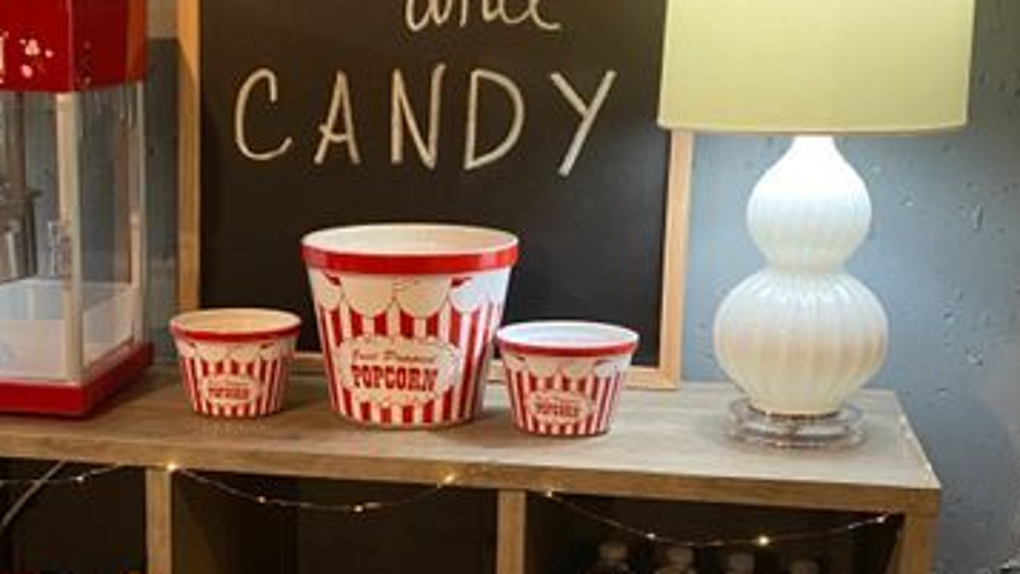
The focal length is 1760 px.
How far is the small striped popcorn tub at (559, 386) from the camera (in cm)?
173.9
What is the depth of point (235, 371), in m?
1.843
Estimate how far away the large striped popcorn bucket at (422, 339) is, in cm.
177.9
